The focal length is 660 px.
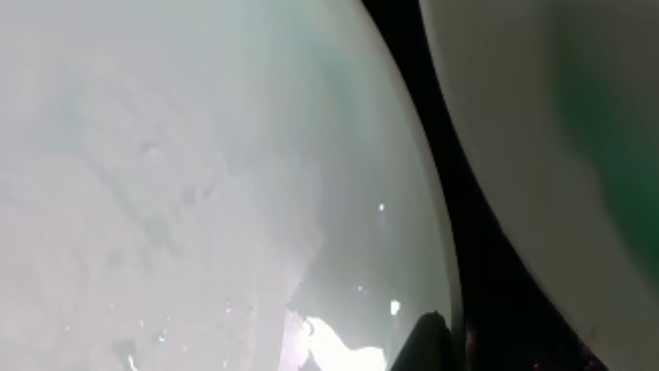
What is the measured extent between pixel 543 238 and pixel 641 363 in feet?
0.08

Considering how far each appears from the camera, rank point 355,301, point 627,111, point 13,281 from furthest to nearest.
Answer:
point 13,281, point 355,301, point 627,111

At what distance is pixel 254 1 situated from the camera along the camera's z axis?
10.9cm

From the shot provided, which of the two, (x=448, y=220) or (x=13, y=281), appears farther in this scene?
(x=13, y=281)

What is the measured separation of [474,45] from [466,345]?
0.136 feet

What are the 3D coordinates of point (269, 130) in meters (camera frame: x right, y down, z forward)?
(-0.009, -0.009, 0.112)

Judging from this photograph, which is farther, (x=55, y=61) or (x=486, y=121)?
(x=55, y=61)

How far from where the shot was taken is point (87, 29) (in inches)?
4.77

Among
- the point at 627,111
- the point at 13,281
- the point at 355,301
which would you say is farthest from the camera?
the point at 13,281

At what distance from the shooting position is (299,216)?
11.2 cm

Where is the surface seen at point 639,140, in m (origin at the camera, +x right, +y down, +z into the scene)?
(0.046, -0.007, 0.092)

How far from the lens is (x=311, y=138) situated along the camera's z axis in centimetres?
10.9

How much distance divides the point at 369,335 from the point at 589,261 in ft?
0.13

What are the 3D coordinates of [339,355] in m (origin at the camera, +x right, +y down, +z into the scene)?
(0.002, 0.029, 0.116)

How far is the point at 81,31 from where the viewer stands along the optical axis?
4.80 inches

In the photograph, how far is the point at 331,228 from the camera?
4.36 inches

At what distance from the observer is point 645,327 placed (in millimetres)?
92

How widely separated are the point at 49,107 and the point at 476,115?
80mm

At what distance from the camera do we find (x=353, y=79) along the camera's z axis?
105 mm

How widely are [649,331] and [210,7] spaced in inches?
3.41

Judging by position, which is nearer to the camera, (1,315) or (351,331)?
(351,331)

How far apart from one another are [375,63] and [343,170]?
18mm

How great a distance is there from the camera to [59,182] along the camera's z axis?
12.9cm
